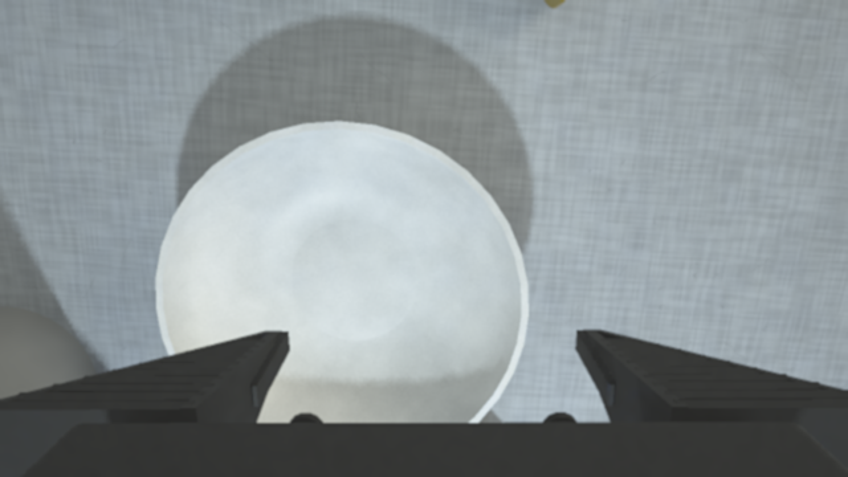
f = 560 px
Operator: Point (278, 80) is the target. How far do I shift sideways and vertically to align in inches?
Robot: left: 2.8 inches, then up: 2.3 inches
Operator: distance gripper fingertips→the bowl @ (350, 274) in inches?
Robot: 6.2 inches
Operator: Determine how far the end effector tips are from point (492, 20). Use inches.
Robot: 7.0 inches
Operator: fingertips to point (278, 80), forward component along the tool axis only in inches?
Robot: 6.0 inches
